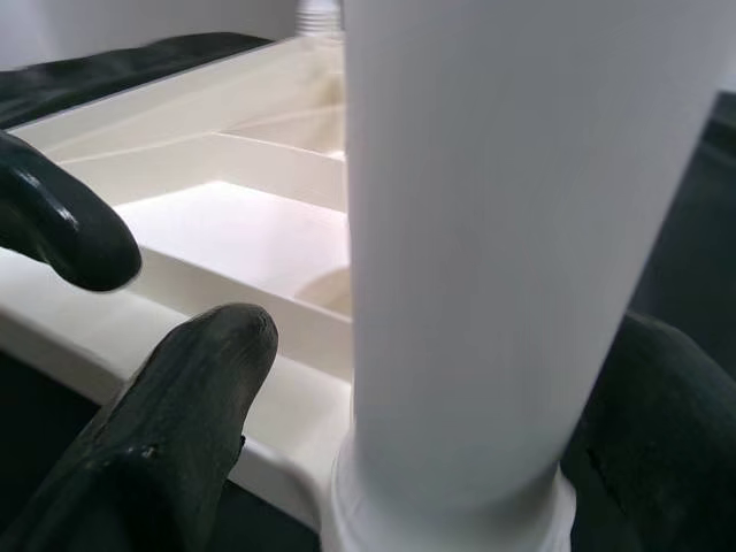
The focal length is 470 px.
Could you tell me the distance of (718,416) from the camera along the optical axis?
2.38 inches

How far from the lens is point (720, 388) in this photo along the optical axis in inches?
2.50

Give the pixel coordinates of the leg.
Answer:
[507,230]

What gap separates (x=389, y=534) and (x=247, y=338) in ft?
0.131

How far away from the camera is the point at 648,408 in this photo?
6.7 cm

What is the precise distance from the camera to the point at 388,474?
0.071m

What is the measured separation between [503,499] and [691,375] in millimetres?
32

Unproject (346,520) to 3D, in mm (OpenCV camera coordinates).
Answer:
(-4, 43, 78)

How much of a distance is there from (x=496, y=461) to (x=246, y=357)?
0.044 metres

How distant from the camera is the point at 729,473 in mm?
58

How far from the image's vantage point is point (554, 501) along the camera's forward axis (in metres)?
0.078

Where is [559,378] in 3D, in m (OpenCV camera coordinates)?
(0.024, 0.014, 0.058)

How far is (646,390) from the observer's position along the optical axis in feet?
0.223

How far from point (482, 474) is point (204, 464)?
0.039 m

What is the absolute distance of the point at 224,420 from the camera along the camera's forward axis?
7.0 cm
